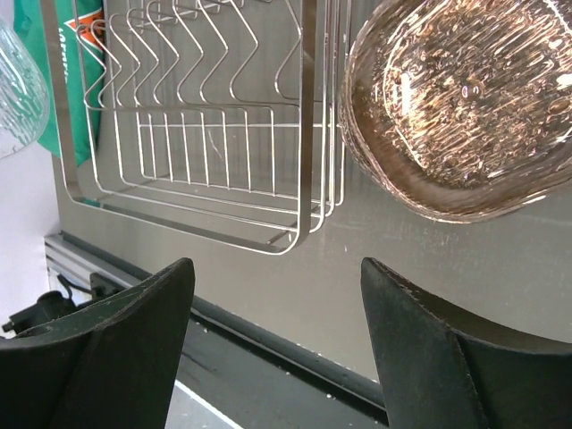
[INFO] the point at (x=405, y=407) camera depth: 3.8 inches.
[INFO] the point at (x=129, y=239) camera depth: 21.2 inches.
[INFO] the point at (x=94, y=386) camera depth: 2.7 inches.
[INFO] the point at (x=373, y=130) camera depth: 9.7 inches.
